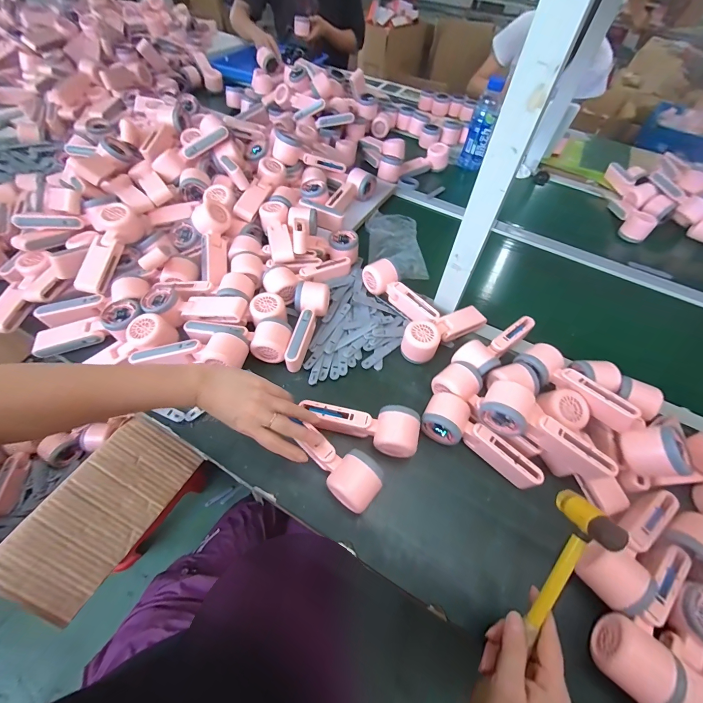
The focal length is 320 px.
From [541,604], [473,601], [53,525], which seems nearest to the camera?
[541,604]

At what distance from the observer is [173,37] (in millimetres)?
1108

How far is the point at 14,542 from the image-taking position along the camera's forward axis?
430 millimetres

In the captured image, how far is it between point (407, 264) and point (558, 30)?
0.406 meters

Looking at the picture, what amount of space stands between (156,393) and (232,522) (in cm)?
37.8

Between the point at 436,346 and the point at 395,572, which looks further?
the point at 436,346

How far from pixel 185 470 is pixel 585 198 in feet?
3.812

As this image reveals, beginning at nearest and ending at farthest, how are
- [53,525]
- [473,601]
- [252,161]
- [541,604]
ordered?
[541,604], [473,601], [53,525], [252,161]

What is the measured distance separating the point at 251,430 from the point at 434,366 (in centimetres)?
31.5

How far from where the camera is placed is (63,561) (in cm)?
44.4

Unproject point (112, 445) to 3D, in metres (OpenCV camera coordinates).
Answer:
(-0.373, 0.146, 0.510)

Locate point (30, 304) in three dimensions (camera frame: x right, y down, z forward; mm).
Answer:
(-524, -77, 533)

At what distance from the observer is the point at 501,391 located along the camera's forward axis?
1.423 ft

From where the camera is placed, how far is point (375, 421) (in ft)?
1.456

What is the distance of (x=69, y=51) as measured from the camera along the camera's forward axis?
919mm

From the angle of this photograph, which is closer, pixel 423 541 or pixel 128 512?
pixel 423 541

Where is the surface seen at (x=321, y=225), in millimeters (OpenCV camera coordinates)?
(-64, -272, 697)

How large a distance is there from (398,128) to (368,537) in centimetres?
112.5

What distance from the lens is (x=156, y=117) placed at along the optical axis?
698 millimetres

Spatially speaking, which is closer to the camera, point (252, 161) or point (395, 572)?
point (395, 572)

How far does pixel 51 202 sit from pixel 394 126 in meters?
0.919

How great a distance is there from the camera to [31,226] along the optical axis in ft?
1.863

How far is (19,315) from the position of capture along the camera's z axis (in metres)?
0.523
